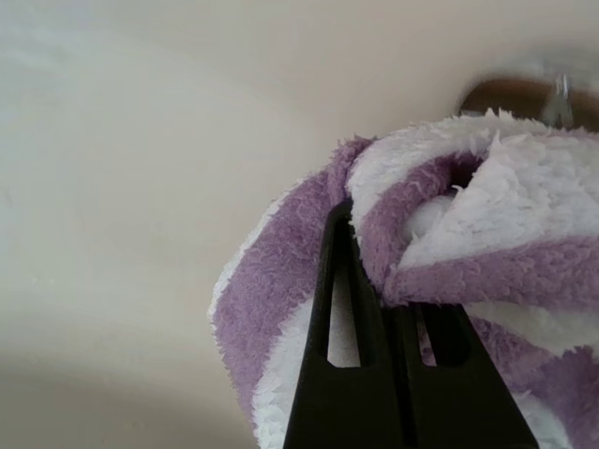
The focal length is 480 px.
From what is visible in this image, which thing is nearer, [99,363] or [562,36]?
[562,36]

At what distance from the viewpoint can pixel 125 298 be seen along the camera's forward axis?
24.9cm

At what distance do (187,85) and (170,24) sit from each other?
29 millimetres

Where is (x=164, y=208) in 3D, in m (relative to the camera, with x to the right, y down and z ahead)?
(-0.065, -0.008, 0.239)

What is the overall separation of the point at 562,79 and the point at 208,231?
0.544 ft

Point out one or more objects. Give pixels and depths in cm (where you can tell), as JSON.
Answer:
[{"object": "round chrome drain plug", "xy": [555, 97], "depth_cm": 17.5}, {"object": "towel", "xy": [528, 266]}]

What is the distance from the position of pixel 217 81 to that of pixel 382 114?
80 mm

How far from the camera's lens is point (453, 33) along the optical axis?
188mm

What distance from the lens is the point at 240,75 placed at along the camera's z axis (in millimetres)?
223

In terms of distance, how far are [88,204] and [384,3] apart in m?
0.173

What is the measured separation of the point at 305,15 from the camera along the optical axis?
21.0 centimetres

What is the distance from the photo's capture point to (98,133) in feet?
0.815

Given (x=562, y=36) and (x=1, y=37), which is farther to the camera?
(x=1, y=37)

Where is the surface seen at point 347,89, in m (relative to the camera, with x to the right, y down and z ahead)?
(0.021, -0.058, 0.206)

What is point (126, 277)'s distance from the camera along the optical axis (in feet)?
0.815

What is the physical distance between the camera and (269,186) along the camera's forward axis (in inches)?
8.68

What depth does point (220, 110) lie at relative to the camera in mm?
227
